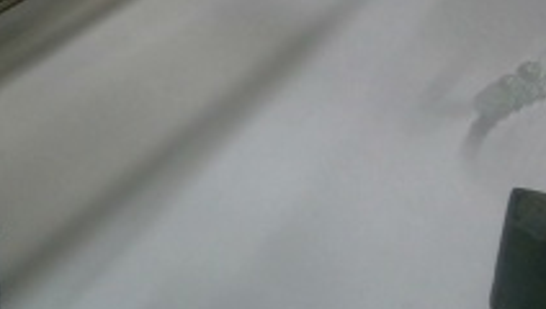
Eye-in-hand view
[INFO] sensor-to-point at column 488, row 135 distance: 7.6 inches
[INFO] camera-to-point at column 428, row 63 distance: 8.3 inches
[INFO] the point at column 63, row 91 distance to camera: 7.1 inches
[INFO] estimated depth of the point at column 127, row 132: 6.9 inches
[INFO] depth reading for the point at column 382, row 101: 7.7 inches
[INFO] distance camera to the point at column 14, row 132: 6.6 inches
